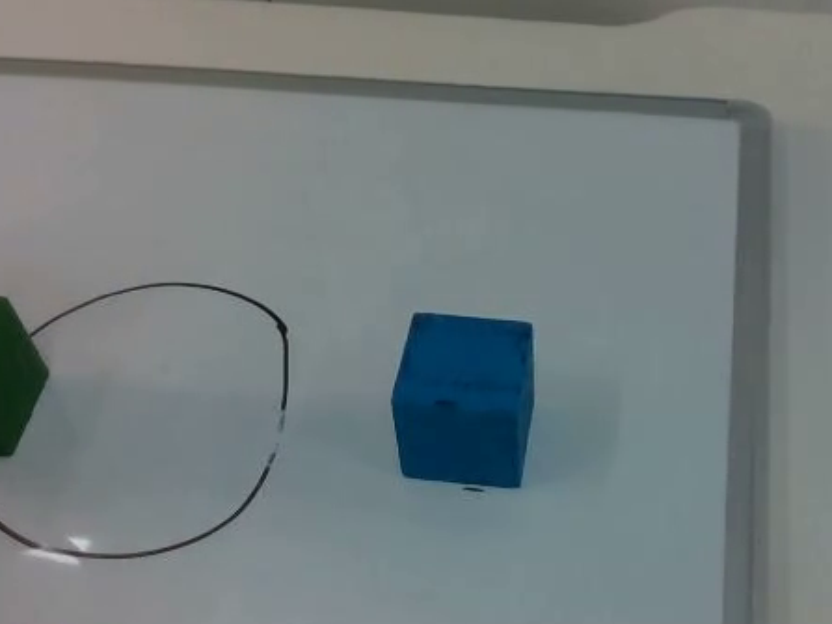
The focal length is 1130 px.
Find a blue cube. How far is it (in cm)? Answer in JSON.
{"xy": [462, 399], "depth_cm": 43.0}
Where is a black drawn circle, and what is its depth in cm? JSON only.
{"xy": [8, 529], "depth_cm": 46.2}
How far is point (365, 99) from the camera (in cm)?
64.2
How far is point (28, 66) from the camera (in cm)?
67.6
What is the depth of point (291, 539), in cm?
45.3
